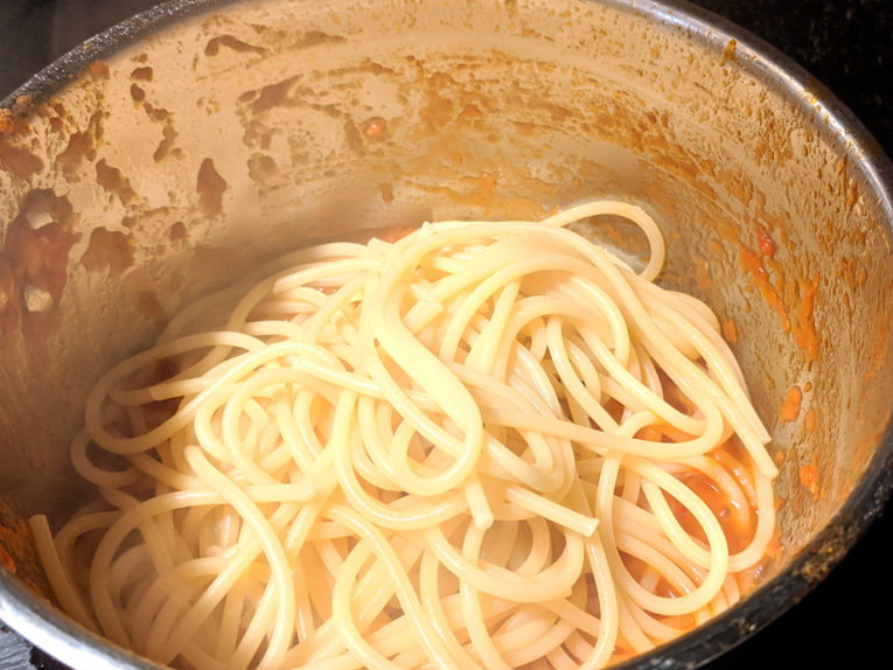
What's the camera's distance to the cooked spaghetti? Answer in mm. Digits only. 305
